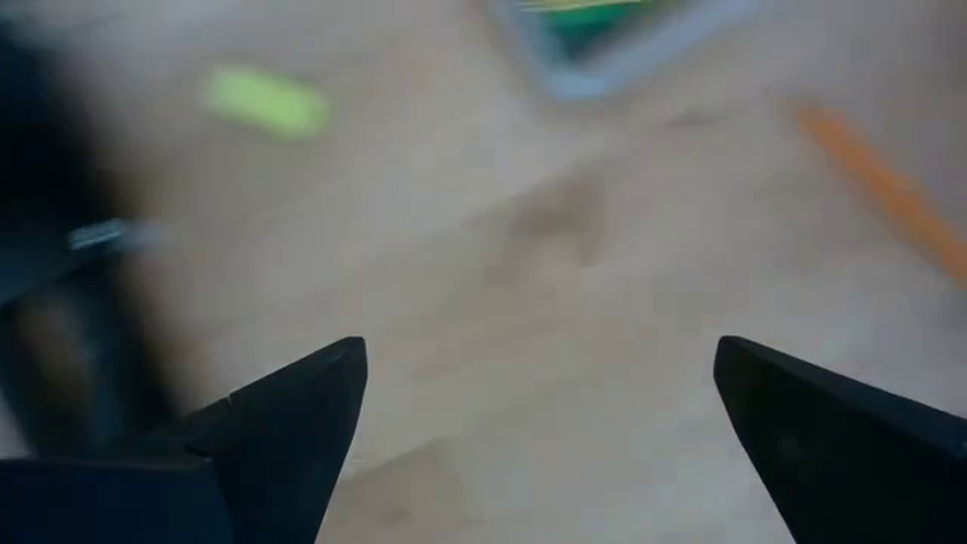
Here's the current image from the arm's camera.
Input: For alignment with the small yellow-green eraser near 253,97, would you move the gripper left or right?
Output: left
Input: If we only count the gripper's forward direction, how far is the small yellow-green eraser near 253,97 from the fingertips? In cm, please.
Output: 15.6 centimeters
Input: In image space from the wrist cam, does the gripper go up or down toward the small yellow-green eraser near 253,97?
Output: up
